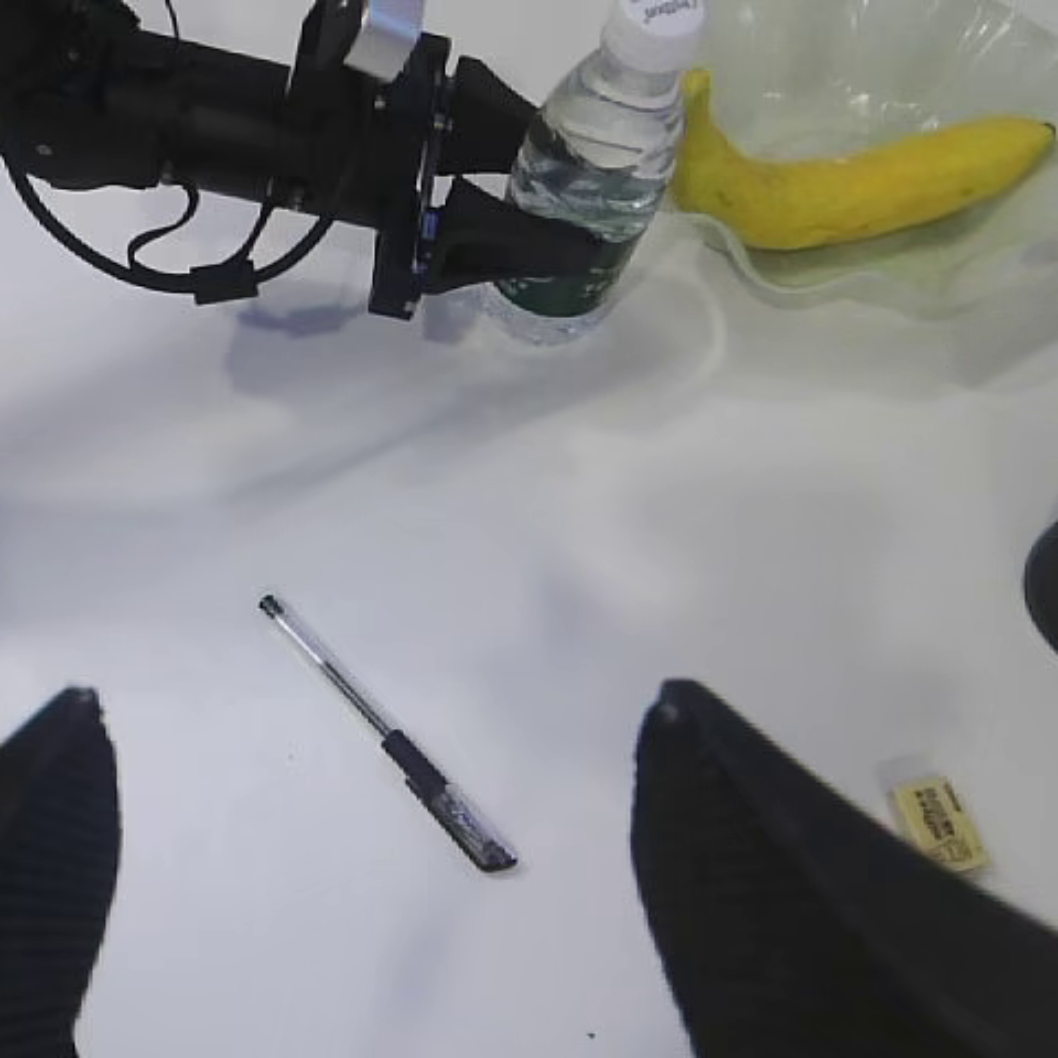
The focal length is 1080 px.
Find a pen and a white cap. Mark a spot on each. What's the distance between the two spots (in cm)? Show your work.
Pen: pixel (446, 803), depth: about 42.5 cm
White cap: pixel (651, 34), depth: about 36.7 cm
Offset in the image plane: about 28.4 cm
Depth offset = 42.5 - 36.7 = 5.8 cm
Distance = sqrt(offset in the image plane^2 + depth offset^2) = sqrt(28.4^2 + 5.8^2) = 29.0 cm
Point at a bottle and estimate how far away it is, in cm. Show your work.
Pixel: (598, 155)
Edge pixels: (530, 132), (662, 193)
Span in pixels = sqrt((662 - 530)^2 + (193 - 132)^2) = 145 px
Real span: about 5.7 cm
Distance = focal length * real span / span in pixels = 1080 * 5.7 / 145 = 42.5 cm
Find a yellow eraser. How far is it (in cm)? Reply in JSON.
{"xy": [931, 810], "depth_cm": 40.1}
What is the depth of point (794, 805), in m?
0.090
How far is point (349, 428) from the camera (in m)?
0.525
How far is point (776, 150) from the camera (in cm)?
58.3
